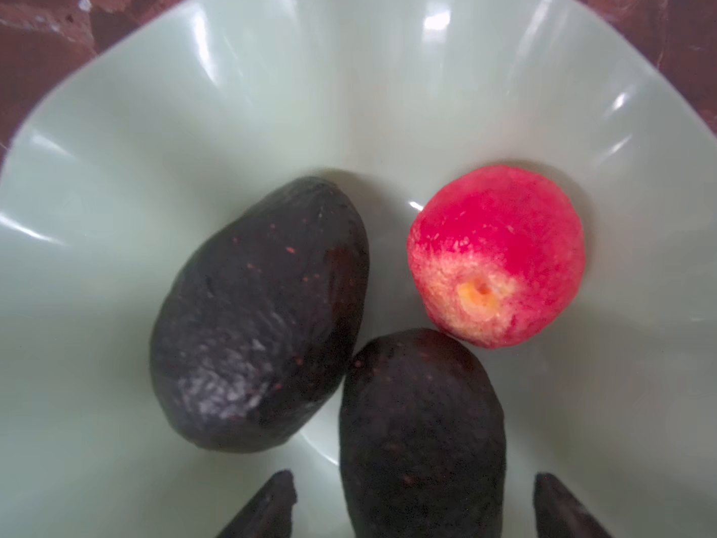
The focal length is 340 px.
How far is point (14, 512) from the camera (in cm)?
9.3
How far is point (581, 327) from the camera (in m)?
0.131
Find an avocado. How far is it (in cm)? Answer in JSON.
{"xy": [257, 325], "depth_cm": 9.3}
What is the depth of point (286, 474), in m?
0.092
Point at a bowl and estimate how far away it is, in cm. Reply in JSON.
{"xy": [382, 89], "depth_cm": 11.4}
